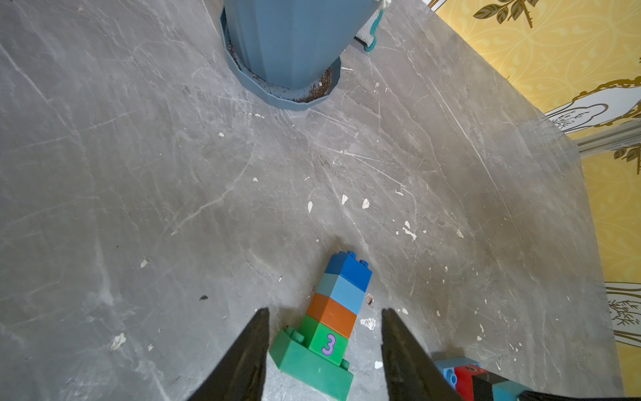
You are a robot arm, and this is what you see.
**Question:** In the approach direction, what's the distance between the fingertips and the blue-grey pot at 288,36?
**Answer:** 141 millimeters

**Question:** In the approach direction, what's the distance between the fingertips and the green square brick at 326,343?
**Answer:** 45 millimeters

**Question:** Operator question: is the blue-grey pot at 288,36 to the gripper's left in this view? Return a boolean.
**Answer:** true

